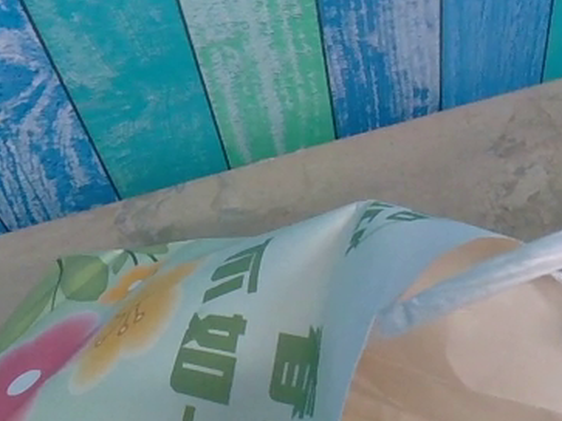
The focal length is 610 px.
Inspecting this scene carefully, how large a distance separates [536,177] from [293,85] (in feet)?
0.648

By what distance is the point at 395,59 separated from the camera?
0.486 meters

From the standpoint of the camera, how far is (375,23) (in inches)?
18.25

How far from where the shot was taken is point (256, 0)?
43.5 cm

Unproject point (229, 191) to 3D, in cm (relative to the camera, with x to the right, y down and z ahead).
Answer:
(-3.9, -1.5, 48.2)

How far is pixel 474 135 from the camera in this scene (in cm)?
47.7

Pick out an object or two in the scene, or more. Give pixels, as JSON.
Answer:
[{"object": "paper bag", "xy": [180, 361]}]

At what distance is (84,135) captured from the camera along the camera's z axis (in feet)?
1.556

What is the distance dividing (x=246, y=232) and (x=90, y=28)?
0.175 m

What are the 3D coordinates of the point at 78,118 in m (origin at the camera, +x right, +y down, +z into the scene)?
(-0.150, -0.068, 0.464)

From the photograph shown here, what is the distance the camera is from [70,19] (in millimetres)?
417

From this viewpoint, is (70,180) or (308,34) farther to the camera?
(70,180)

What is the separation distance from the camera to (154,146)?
492mm

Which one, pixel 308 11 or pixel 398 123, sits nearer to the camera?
pixel 308 11

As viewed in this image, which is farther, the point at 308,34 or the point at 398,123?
the point at 398,123

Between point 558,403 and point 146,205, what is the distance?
394 millimetres

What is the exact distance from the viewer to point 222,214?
1.524ft

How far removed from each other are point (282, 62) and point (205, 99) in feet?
0.216
